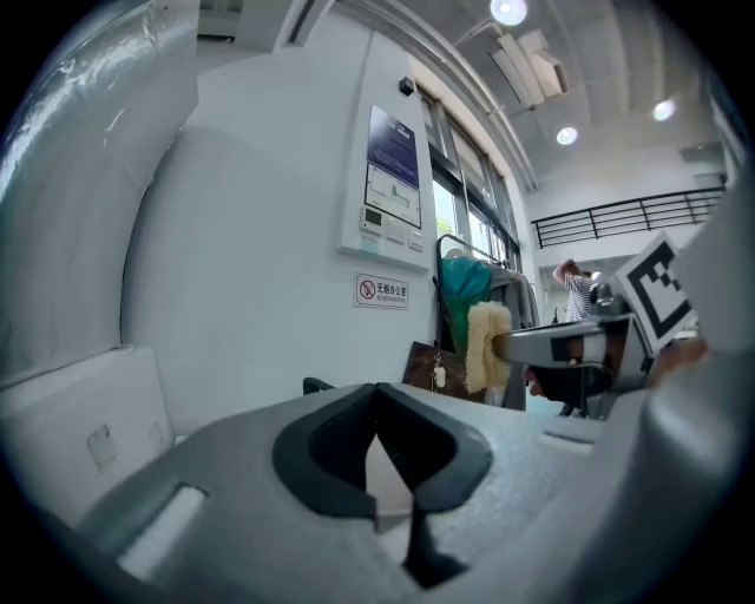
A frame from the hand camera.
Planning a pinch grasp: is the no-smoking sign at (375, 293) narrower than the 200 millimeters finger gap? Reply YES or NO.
YES

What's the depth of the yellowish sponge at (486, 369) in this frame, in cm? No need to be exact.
16 centimeters

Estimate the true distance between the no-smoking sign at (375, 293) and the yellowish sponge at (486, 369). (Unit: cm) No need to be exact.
50 centimeters

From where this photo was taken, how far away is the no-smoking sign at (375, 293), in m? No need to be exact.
0.64 meters

